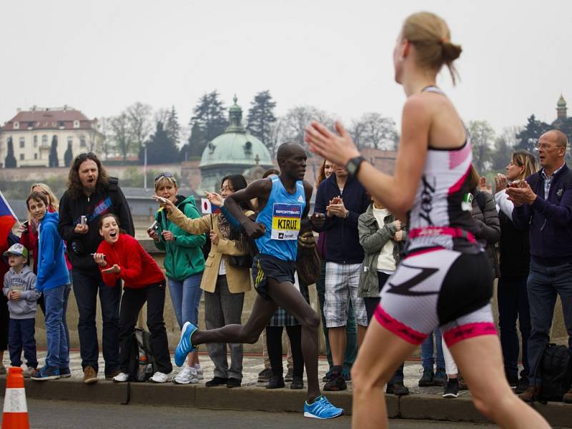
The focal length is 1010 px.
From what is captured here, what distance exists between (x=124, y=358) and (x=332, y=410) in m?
2.75

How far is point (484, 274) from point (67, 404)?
21.4 feet

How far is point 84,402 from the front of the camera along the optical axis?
9938mm

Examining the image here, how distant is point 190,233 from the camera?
1012 cm

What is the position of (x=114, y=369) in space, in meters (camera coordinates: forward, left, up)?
(10.27, 1.74, -1.58)

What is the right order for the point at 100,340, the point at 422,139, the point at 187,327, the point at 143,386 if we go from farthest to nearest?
the point at 100,340, the point at 143,386, the point at 187,327, the point at 422,139

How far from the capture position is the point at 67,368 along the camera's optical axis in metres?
10.6

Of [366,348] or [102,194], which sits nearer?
[366,348]

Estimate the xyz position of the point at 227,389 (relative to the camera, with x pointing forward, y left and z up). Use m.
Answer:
(9.26, 0.53, -1.60)

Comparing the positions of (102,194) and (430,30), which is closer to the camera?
(430,30)

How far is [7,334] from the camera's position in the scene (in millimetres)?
11156

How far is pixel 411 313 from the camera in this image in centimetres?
413

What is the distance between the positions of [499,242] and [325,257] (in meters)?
1.65

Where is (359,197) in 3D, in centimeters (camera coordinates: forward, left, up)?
(970, -70, 16)

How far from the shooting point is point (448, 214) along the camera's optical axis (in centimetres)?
420

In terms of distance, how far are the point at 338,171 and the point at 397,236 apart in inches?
45.0

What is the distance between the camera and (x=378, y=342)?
4184 mm

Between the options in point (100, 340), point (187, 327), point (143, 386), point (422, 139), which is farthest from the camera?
point (100, 340)

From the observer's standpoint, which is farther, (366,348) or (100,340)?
(100,340)

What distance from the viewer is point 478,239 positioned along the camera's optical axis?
8.30 meters

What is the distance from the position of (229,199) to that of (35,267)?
3657mm

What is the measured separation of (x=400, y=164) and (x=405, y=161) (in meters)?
0.02

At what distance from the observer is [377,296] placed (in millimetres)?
9062
